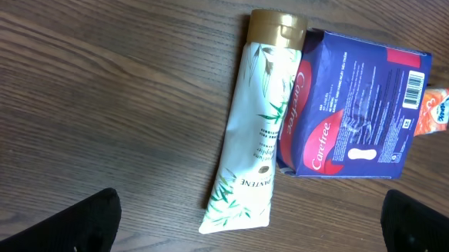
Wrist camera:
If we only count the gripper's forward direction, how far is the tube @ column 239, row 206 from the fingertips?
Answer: About 99 mm.
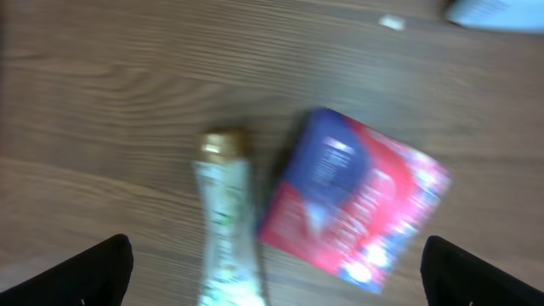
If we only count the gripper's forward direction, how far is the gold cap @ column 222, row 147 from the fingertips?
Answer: About 148 mm.
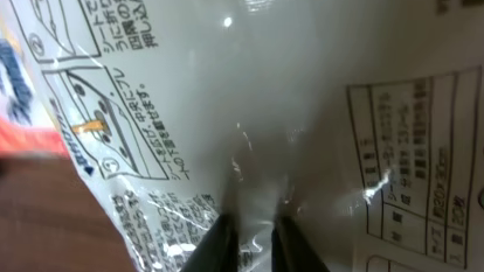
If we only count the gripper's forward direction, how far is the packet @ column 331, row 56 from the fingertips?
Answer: About 12 mm.
